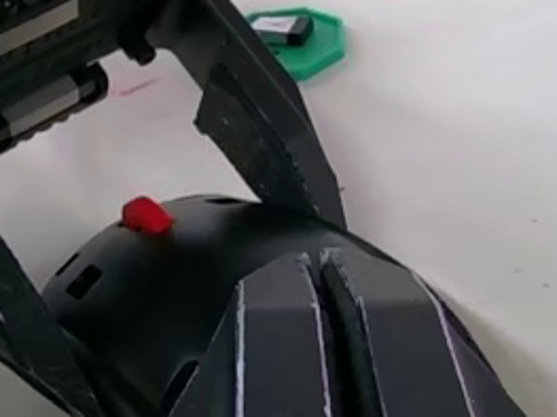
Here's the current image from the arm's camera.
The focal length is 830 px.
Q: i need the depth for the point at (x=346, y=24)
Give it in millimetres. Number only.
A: 278
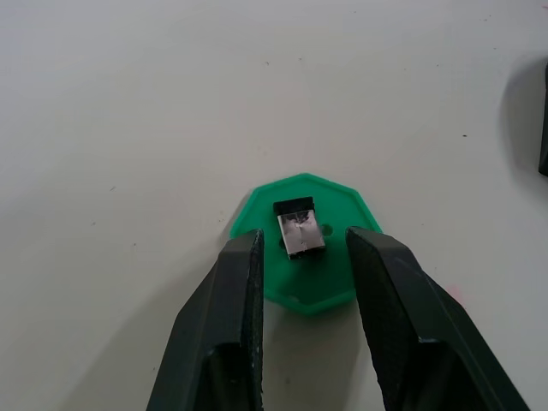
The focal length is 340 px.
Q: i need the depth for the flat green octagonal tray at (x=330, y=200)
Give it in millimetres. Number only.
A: 118
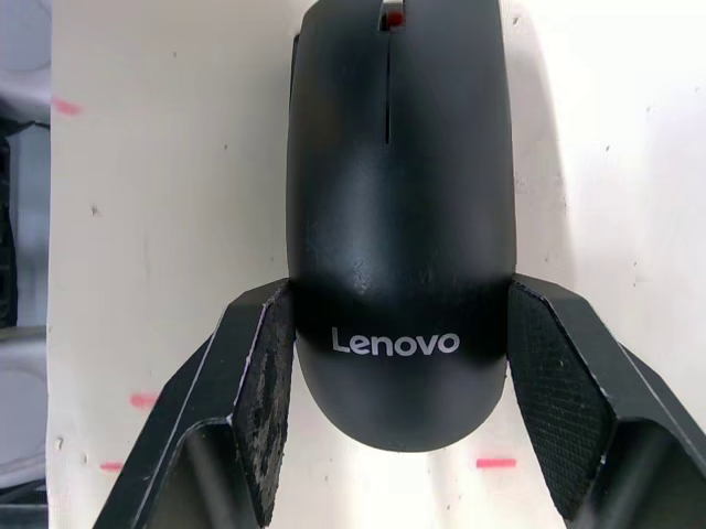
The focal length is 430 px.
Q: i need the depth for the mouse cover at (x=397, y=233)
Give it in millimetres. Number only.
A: 85
